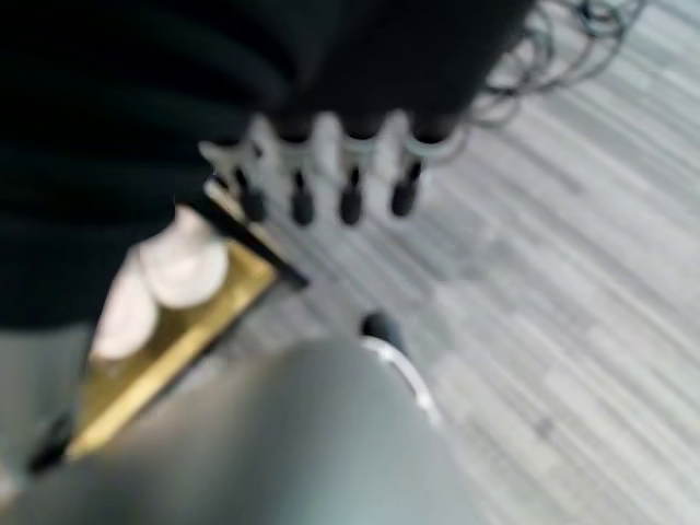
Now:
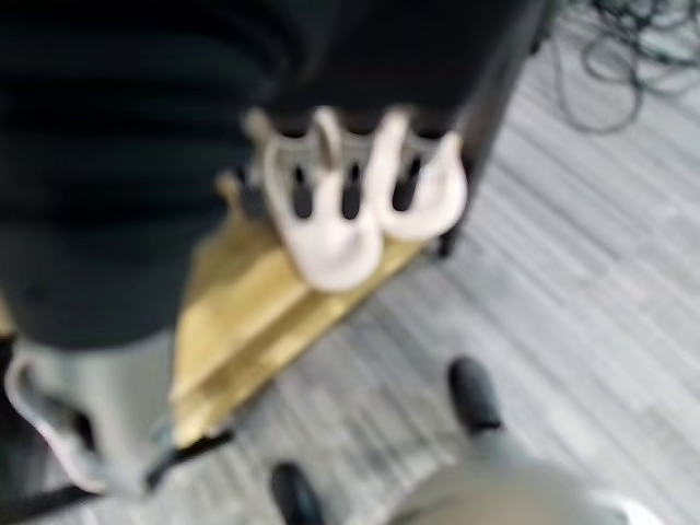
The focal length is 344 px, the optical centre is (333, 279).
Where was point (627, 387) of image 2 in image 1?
[449, 399]
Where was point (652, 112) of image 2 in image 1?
[477, 141]
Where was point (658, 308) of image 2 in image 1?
[477, 325]
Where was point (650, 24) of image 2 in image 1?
hidden
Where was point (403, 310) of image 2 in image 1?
[264, 341]
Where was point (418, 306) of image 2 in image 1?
[277, 337]
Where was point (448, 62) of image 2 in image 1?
on the gripper
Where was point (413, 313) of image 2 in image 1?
[273, 344]
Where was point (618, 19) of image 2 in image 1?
hidden
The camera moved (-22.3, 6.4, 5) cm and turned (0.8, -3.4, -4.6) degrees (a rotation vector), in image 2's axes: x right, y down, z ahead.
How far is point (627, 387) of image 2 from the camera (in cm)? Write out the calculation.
In image 1: (449, 399)
Lens distortion: small
With the camera's turn undone = (449, 399) rotated by (-0.8, 3.4, 4.6) degrees = (462, 417)
Shift in x = 462 - 627 = -165 px
Pixels from centre = 462 - 333 = 129 px
Depth = (focal length × move right - pixels from centre × move ahead) / shift = (344 × (-22.3) - 129 × 5) / (-165) = (-7671.2 - 645) / (-165) = -8316.2 / (-165) = 50.4 cm
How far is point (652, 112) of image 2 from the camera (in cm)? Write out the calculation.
In image 1: (477, 141)
Lens distortion: small
With the camera's turn undone = (477, 141) rotated by (-0.8, 3.4, 4.6) degrees = (512, 156)
Shift in x = 512 - 652 = -140 px
Pixels from centre = 512 - 333 = 179 px
Depth = (focal length × move right - pixels from centre × move ahead) / shift = (344 × (-22.3) - 179 × 5) / (-140) = (-7671.2 - 895) / (-140) = -8566.2 / (-140) = 61.2 cm
